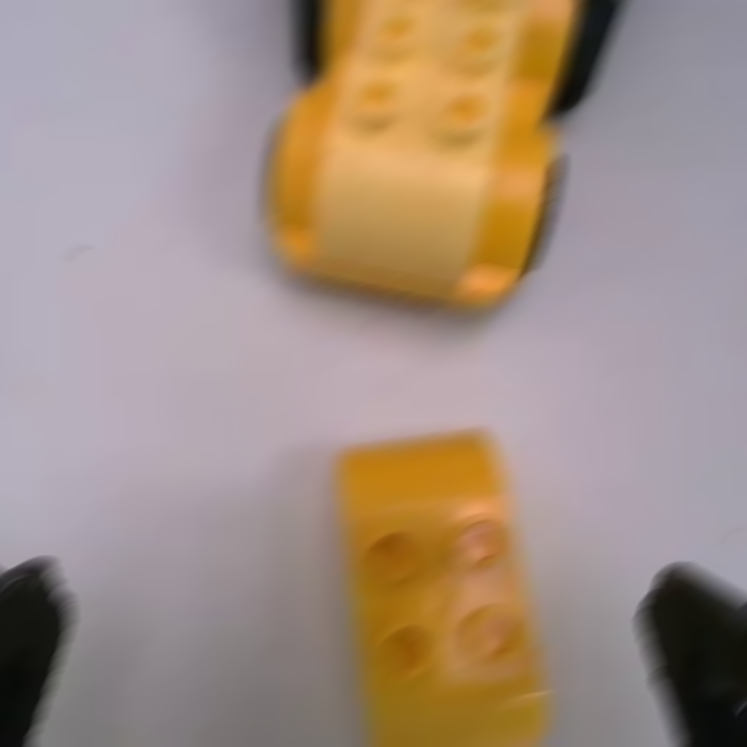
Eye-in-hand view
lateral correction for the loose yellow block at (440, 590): right
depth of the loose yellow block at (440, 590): 4.3 in
